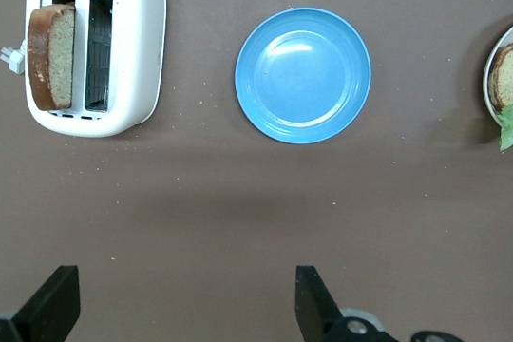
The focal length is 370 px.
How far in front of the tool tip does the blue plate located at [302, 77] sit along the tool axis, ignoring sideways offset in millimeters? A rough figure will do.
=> 405 mm
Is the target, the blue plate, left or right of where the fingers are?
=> right
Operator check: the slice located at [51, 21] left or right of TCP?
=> left
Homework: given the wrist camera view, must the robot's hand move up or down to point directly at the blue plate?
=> up
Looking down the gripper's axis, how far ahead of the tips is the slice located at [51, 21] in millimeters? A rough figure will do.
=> 190 mm
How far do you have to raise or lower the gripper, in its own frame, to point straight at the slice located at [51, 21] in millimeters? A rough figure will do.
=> 151 mm up
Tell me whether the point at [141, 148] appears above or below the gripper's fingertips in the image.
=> above
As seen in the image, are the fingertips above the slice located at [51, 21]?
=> no
